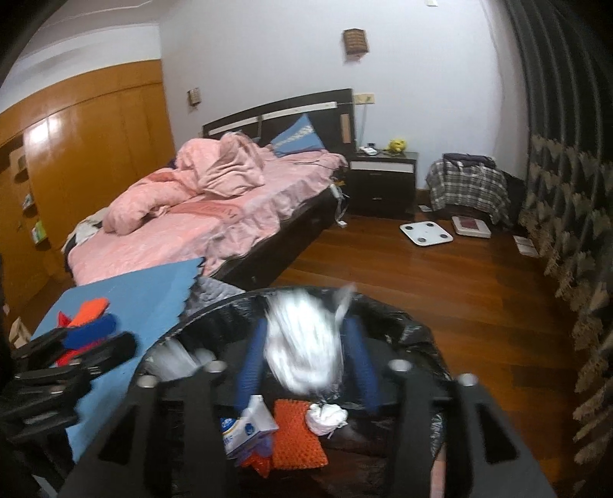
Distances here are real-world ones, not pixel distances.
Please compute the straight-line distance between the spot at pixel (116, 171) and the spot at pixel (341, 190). That's roughly 299.7 centimetres.
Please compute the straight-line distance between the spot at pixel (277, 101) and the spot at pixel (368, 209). That's roughly 139.3 centimetres.
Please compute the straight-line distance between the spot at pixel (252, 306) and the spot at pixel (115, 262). That's roughly 72.6 centimetres.
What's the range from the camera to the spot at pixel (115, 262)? The spot at pixel (115, 262) sits about 67.1 centimetres away.
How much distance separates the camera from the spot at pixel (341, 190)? The depth is 171.1 centimetres.
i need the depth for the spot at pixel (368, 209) Its depth is about 171.9 centimetres.
